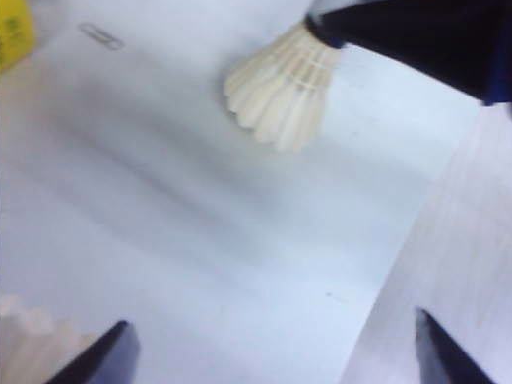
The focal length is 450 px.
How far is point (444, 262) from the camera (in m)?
0.347
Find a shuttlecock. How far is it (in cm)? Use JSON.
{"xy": [275, 89], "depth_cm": 25.2}
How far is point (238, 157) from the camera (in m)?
0.264
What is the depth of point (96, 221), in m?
0.216
